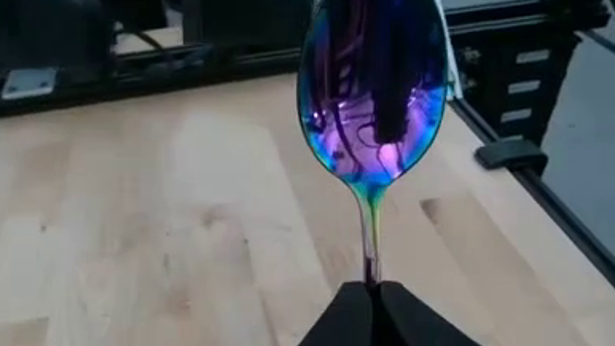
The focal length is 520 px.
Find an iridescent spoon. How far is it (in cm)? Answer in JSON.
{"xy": [372, 61], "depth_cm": 10.4}
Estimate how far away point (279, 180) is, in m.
0.443
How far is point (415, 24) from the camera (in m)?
0.101
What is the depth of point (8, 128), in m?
0.515
